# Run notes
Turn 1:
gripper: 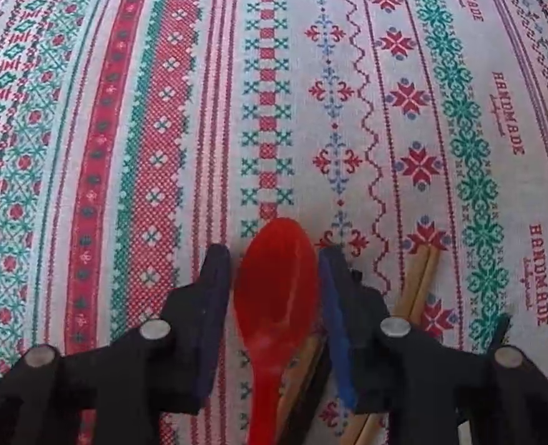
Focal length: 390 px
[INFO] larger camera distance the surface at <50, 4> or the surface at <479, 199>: surface at <50, 4>
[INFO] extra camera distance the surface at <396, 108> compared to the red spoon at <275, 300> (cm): 2
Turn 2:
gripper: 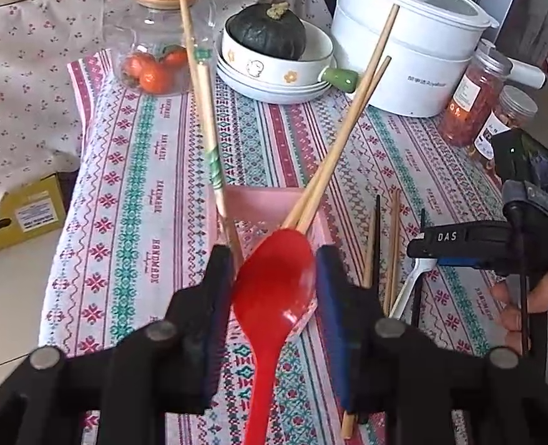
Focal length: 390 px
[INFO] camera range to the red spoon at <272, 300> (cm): 12
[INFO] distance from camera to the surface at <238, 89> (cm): 46
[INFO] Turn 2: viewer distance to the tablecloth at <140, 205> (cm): 34
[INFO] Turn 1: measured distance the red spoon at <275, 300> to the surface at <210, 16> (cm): 12
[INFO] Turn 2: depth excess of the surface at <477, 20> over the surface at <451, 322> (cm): 7
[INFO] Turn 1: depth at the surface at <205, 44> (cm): 15
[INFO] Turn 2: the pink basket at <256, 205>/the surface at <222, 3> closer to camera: pink basket at <256, 205>
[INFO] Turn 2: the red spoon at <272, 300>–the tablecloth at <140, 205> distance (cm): 25
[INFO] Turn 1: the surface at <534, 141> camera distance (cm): 13
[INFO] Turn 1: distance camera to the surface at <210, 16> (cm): 15
